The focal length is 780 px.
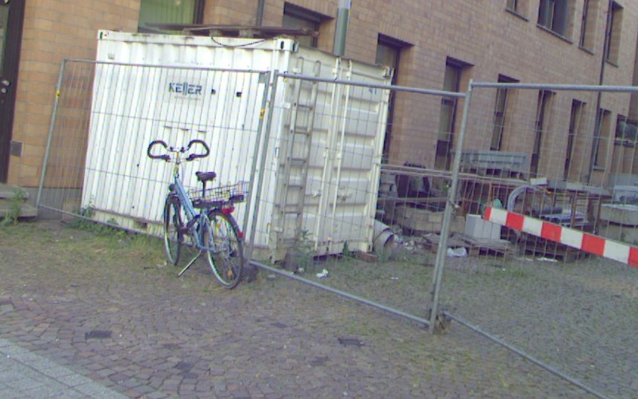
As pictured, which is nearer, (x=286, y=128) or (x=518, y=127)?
(x=286, y=128)

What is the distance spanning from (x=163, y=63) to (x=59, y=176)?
7.23ft

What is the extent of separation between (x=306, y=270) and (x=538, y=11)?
52.9ft

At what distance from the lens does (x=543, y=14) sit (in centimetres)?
2259

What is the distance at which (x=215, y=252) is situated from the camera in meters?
7.15

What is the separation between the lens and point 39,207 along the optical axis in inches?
384

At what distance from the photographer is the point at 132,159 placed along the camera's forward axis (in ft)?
31.2

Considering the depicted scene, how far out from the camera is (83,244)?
347 inches

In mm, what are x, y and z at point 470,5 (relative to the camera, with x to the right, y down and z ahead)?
(3680, -4498, 18562)

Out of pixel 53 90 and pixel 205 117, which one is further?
pixel 53 90

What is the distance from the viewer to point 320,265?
9202 millimetres

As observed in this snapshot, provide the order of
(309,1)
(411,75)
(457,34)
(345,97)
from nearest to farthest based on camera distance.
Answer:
1. (345,97)
2. (309,1)
3. (411,75)
4. (457,34)

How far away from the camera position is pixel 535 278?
9847 millimetres

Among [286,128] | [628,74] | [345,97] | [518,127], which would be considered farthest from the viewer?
[628,74]

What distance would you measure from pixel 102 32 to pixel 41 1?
814 mm

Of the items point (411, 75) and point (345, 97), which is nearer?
point (345, 97)

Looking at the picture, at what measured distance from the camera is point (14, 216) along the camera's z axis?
30.5ft

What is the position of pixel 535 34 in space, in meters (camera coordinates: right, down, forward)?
(6.19, -4.54, 21.96)

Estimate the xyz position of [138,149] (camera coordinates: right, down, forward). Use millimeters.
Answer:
(-2132, -574, 9345)

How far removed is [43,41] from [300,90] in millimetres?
3557

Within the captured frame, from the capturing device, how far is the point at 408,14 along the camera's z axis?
16.3 metres

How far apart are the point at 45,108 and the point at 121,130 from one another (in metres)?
1.09

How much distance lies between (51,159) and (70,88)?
0.90 m
